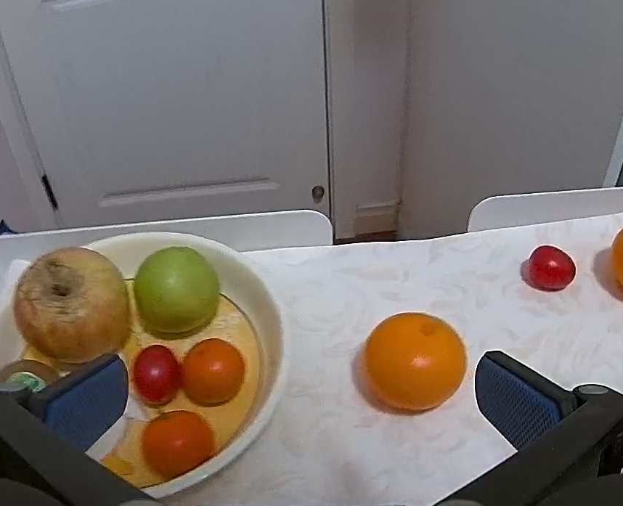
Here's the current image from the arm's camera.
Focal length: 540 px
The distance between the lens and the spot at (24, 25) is 1021 millimetres.
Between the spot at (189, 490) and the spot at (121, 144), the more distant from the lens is the spot at (121, 144).
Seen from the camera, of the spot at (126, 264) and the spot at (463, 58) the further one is the spot at (463, 58).
